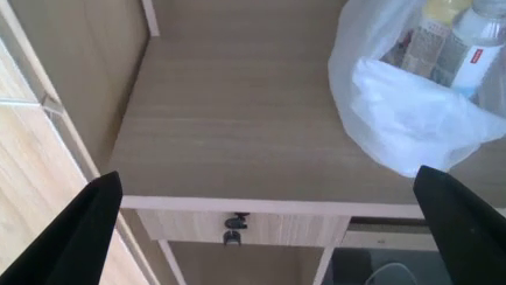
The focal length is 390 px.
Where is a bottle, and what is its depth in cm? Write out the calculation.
Location: (480, 35)
Edge pixels: (458, 18), (502, 46)
Span in pixels = sqrt((502 - 458)^2 + (46 - 18)^2) = 52 px
True span ≈ 5.1 cm
Depth = focal length * true span / span in pixels = 390 * 5.1 / 52 = 38.2 cm
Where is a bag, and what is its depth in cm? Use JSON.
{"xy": [415, 125], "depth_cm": 41.4}
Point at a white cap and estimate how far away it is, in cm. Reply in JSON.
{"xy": [493, 6], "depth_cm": 36.0}
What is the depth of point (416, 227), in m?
0.56
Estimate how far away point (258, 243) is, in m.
0.60
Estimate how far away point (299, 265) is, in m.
1.05
